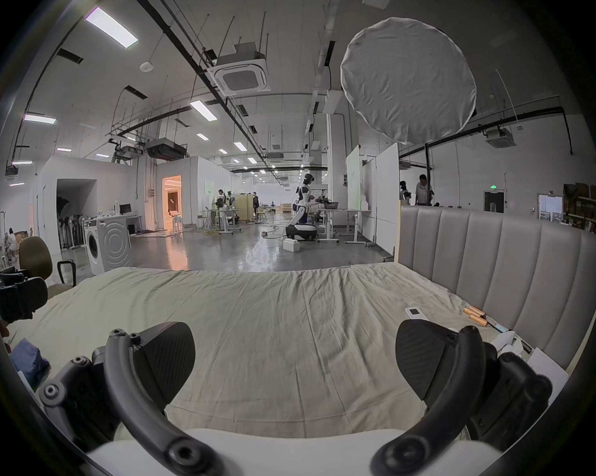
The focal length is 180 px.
the spot at pixel x=237, y=327 camera distance - 0.48 m
the spot at pixel x=237, y=327 distance from the spot at pixel x=331, y=91 - 4.53 m
the spot at pixel x=372, y=360 to the spot at pixel x=271, y=287 dist - 0.52 m
the spot at pixel x=173, y=103 vs the spot at pixel x=331, y=91 closest - The spot at pixel x=331, y=91
viewer distance to the spot at pixel x=372, y=360 - 0.34 m
the spot at pixel x=300, y=79 / the spot at pixel x=173, y=103 distance - 4.24 m
depth of the spot at pixel x=271, y=287 - 0.77 m
